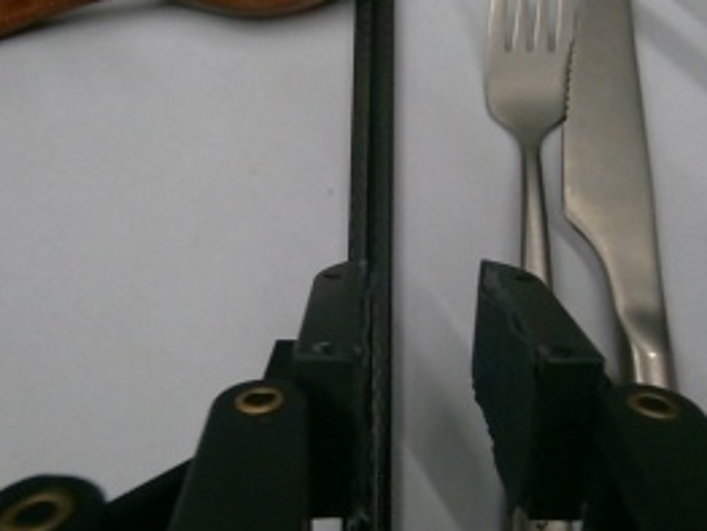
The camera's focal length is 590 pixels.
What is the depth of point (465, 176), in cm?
15.0
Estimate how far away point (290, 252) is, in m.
0.146
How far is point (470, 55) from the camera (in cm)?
16.6
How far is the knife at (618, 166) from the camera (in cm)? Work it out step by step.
Real size ≈ 2.0 cm
Opposite edges: (566, 172), (649, 163)
Size in pixels = √((649 - 566)² + (172 - 163)²) = 83 px
Distance from the camera = focal length × real size / size in pixels = 590 × 2.0 / 83 = 14.2 cm
